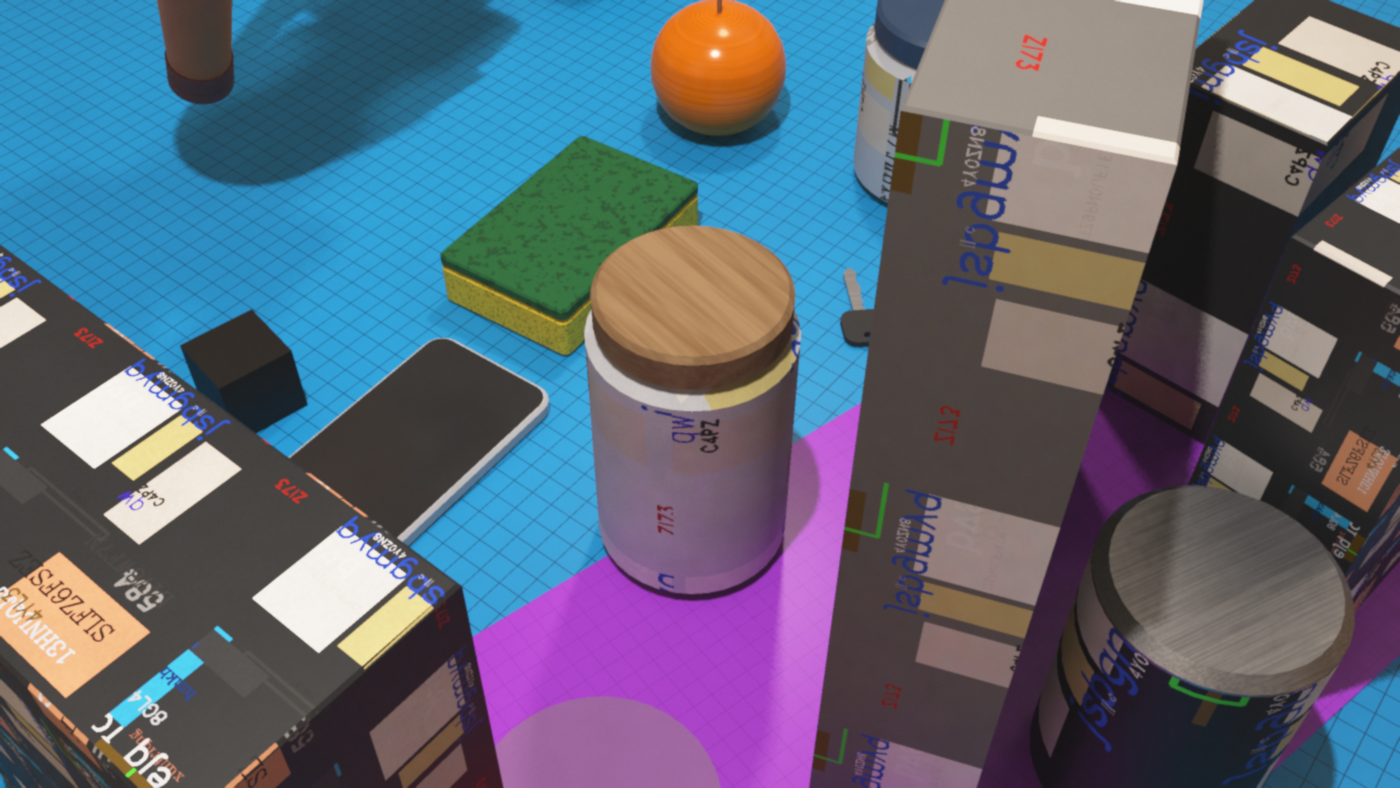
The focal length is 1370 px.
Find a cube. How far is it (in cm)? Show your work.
Pixel: (246, 371)
Edges: (221, 324), (271, 424)
Apparent span = √((271 − 221)² + (424 − 324)²) = 112 px
Physical span ≈ 4.7 cm
Depth = focal length × physical span / apparent span = 1370 × 4.7 / 112 = 57.5 cm
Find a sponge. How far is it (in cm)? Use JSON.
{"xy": [562, 239], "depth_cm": 62.4}
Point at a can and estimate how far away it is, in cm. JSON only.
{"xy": [1190, 646], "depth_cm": 38.0}
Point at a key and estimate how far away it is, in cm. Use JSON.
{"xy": [857, 316], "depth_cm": 62.6}
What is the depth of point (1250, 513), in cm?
41.2
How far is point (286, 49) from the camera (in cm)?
77.9
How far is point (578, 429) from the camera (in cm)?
58.3
